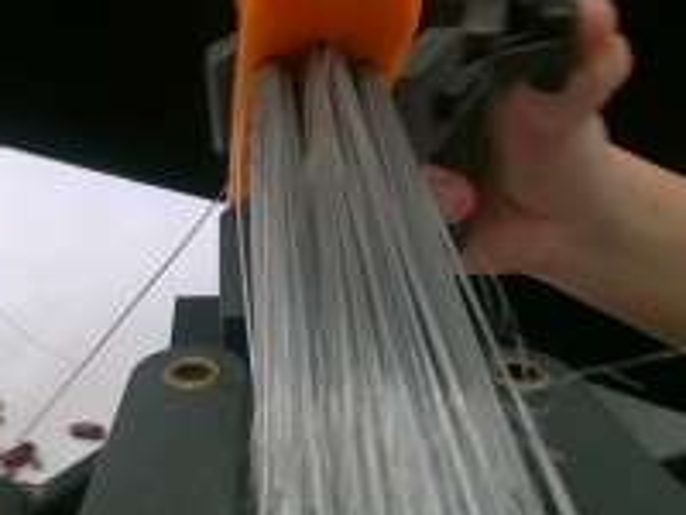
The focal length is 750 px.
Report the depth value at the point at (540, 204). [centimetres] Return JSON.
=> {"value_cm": 28.0}
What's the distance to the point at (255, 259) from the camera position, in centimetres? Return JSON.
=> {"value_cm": 8.7}
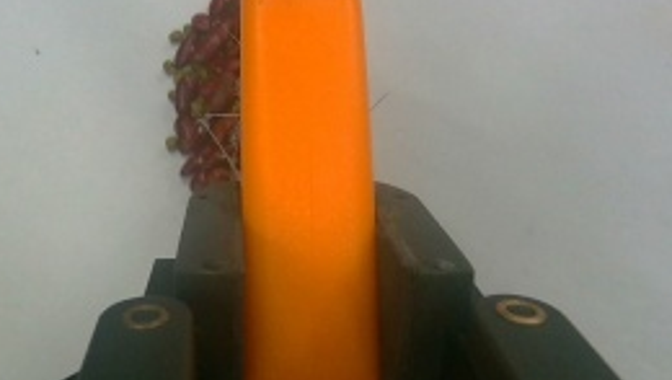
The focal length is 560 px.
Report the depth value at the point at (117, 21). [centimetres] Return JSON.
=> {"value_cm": 22.1}
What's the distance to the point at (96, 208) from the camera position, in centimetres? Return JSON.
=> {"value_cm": 19.2}
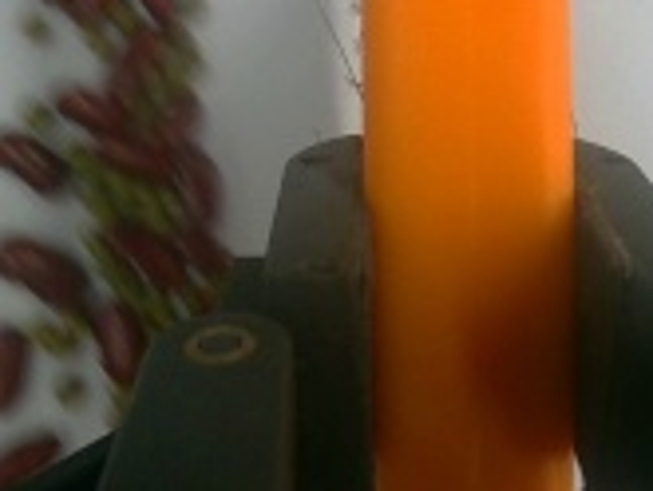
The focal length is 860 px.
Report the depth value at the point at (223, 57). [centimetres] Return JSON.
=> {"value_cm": 17.0}
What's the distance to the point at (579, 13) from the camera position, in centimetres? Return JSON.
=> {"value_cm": 20.6}
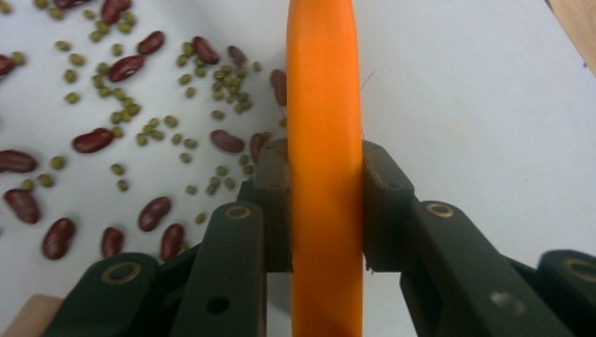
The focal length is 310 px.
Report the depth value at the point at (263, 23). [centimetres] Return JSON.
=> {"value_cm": 15.4}
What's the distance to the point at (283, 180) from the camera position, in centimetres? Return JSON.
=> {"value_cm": 7.2}
